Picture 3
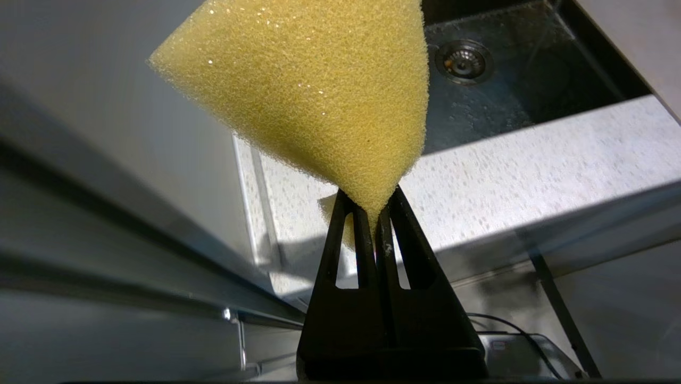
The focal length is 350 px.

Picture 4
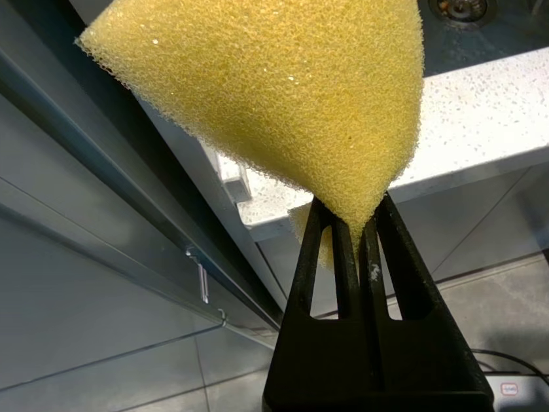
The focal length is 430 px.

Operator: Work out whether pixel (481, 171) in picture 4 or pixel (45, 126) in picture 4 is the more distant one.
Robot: pixel (481, 171) in picture 4
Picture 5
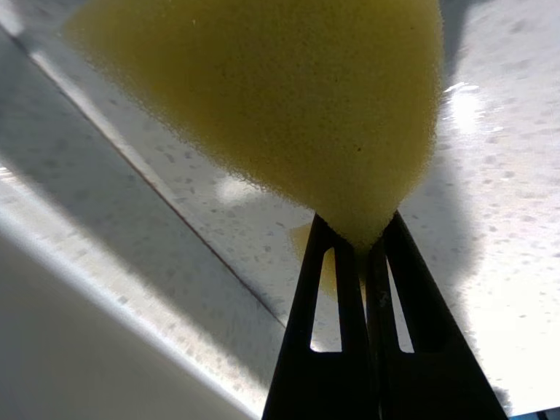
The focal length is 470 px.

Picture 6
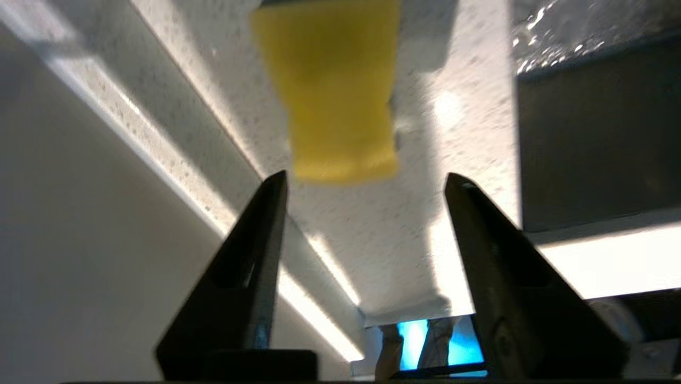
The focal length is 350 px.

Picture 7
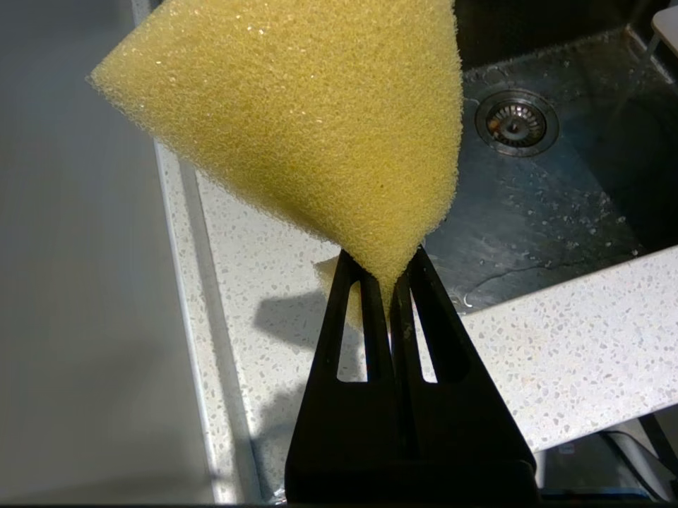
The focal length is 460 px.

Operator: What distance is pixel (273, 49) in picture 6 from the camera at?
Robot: 6.0 in
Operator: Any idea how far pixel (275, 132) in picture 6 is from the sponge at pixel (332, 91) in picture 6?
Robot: 2.1 in
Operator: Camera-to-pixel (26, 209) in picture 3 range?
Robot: 4.9 in
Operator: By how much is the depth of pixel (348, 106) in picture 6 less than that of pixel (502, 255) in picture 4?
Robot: 29.9 in
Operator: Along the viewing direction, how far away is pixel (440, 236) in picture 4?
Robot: 24.0 in
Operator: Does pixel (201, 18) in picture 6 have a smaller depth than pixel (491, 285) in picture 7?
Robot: yes
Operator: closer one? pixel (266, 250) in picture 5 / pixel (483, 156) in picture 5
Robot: pixel (483, 156) in picture 5
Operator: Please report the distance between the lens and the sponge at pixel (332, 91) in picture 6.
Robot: 6.4 in
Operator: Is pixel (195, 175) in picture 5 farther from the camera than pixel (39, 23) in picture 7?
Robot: no
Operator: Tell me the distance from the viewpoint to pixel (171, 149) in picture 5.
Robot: 6.9 in
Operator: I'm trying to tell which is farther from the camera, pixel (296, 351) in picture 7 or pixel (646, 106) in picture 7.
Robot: pixel (646, 106) in picture 7
